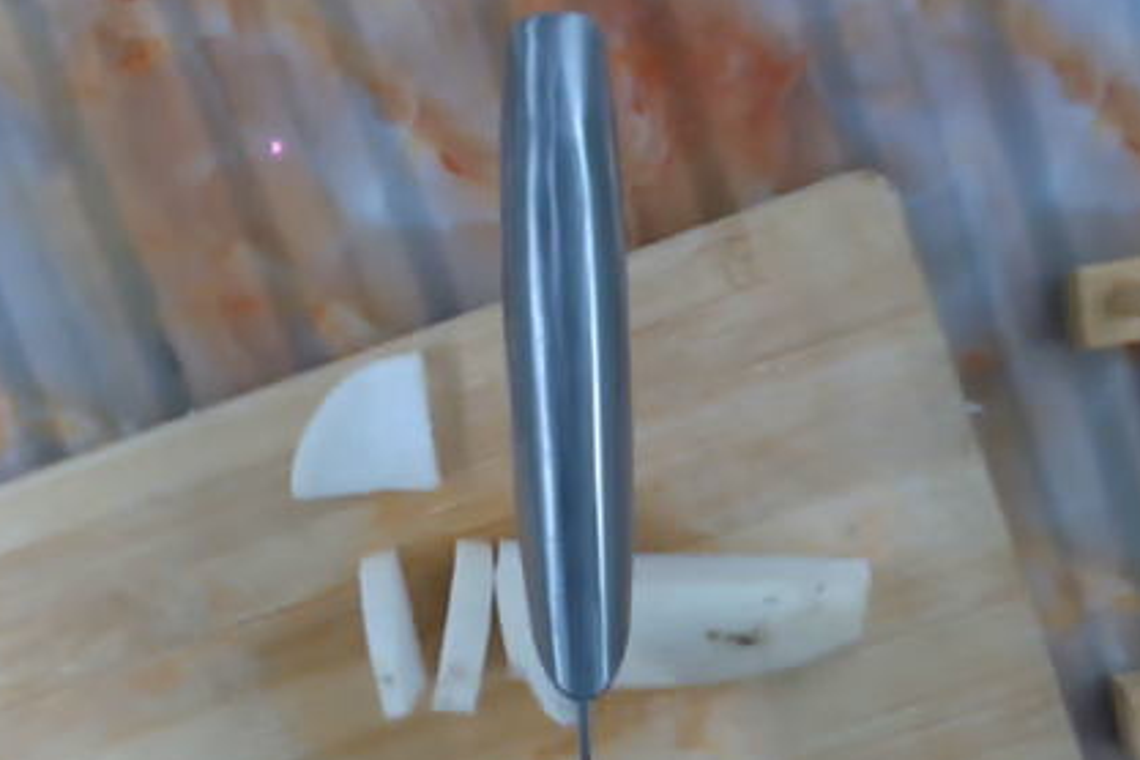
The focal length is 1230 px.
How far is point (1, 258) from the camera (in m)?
0.347
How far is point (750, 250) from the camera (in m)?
0.320
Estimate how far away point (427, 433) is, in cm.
32.3
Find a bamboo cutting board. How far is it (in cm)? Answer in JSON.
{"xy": [69, 668], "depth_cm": 34.3}
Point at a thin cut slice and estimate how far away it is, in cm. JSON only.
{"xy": [397, 654], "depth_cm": 30.6}
